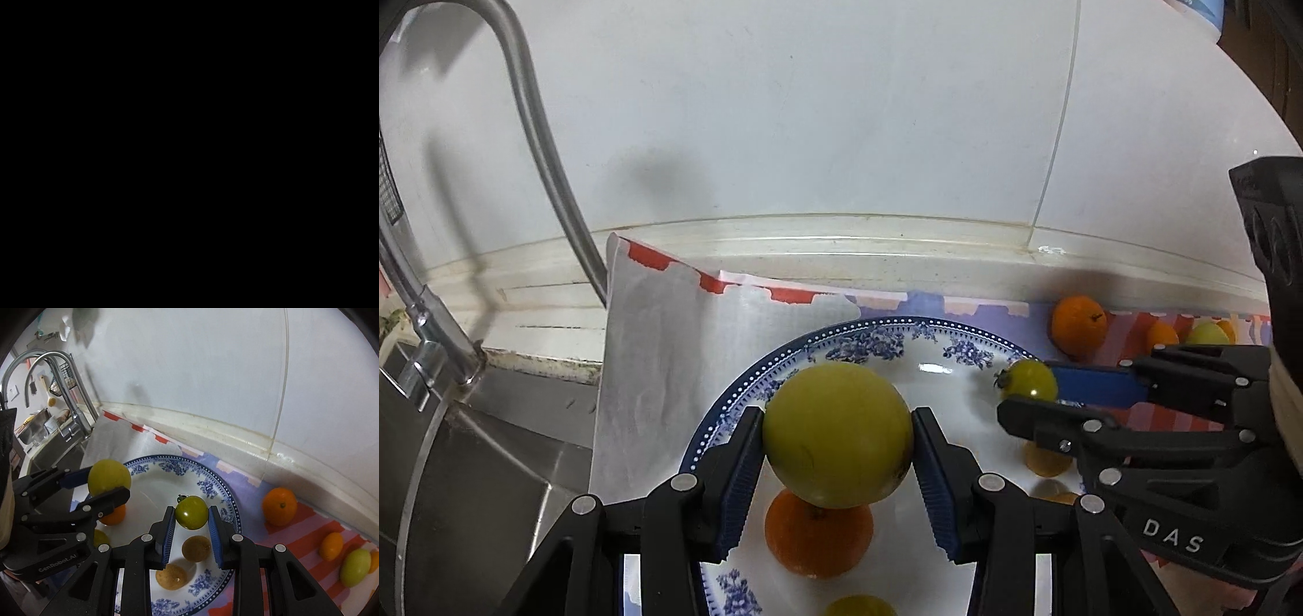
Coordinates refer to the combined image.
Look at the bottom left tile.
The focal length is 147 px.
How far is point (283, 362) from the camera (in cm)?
7.7
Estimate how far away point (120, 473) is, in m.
0.139
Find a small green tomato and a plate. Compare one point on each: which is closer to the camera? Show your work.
Small green tomato: pixel (192, 512), depth ≈ 11.0 cm
Plate: pixel (227, 495), depth ≈ 16.0 cm
Depths: 11.0 < 16.0
Closer: small green tomato
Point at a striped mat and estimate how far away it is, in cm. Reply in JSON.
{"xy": [307, 521], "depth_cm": 12.6}
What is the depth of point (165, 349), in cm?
13.3
